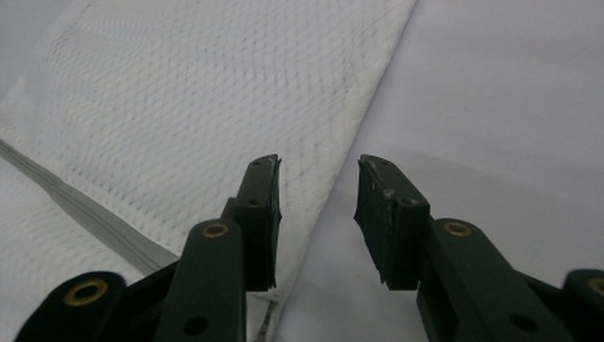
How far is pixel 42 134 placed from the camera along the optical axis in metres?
0.24

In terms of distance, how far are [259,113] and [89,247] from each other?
12.6 cm

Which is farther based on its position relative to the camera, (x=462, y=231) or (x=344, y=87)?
(x=344, y=87)

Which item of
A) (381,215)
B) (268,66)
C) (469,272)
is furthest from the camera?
(268,66)

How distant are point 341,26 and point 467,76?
74mm

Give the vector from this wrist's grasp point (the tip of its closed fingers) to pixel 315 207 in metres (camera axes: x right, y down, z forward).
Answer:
(-0.003, 0.010, 0.024)

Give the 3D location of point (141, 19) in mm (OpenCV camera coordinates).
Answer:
(-130, -124, 251)

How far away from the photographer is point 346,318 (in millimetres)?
115

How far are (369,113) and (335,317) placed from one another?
0.09 metres

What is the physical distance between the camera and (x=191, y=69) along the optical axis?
0.20m

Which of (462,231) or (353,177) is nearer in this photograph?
(462,231)

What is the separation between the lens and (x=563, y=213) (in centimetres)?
10.5

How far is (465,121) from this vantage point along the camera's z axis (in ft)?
0.42

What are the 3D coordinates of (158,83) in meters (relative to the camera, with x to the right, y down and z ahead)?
(-0.096, -0.059, 0.208)

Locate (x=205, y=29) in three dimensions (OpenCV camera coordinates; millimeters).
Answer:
(-67, -99, 215)

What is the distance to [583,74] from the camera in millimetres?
119

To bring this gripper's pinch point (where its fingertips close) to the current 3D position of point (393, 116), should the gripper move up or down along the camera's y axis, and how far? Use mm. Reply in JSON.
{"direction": "up", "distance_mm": 31}

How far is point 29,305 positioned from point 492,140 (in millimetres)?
250

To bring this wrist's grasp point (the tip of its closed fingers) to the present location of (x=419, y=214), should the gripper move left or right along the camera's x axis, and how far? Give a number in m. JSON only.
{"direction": "right", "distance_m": 0.019}

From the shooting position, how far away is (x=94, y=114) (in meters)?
0.22

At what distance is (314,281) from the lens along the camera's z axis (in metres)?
0.12

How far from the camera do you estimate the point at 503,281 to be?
56 millimetres

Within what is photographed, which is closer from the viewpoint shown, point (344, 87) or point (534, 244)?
point (534, 244)

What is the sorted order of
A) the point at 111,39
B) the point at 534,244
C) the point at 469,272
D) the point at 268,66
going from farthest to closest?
the point at 111,39 > the point at 268,66 > the point at 534,244 > the point at 469,272

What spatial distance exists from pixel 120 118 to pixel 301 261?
6.35 inches

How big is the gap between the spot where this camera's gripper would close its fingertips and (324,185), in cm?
2.6

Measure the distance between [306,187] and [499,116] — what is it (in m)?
0.08
